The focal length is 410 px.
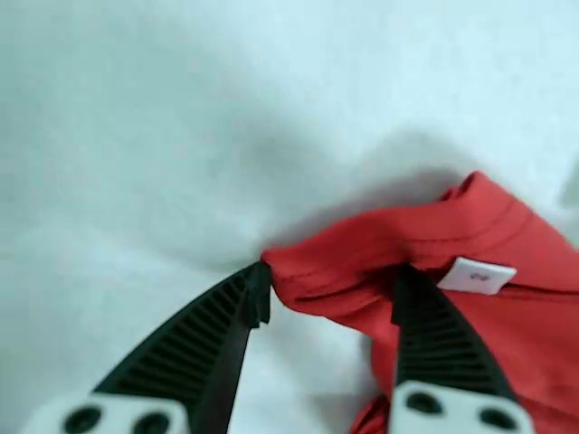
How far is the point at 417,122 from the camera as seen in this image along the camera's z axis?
98 millimetres

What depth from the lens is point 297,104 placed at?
0.10 metres

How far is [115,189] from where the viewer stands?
0.344 feet

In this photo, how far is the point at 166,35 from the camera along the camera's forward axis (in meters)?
0.09

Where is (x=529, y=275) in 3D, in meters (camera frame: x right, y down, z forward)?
(0.071, 0.017, 0.122)

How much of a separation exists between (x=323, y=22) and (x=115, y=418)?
8.6 centimetres

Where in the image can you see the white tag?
(477, 274)

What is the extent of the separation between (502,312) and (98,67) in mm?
135

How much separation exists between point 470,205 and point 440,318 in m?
0.03

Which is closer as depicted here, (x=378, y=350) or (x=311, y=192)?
(x=311, y=192)

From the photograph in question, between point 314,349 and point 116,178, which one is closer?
point 116,178

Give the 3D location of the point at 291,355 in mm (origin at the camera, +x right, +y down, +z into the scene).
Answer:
(1, 47, 138)

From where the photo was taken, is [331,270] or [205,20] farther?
[331,270]

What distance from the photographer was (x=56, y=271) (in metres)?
0.12

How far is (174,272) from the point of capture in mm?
119

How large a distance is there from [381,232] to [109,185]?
7.3 centimetres

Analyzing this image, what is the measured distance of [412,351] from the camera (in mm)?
90

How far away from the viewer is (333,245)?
0.379 feet
